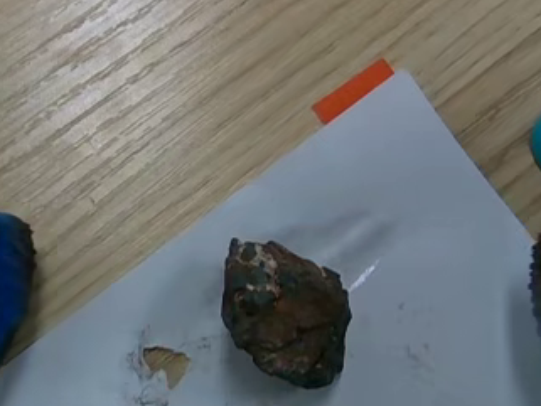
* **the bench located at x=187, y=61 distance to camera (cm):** 13.3
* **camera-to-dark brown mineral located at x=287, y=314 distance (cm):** 10.3
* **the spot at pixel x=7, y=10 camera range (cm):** 13.0
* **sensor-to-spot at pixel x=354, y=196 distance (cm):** 13.0
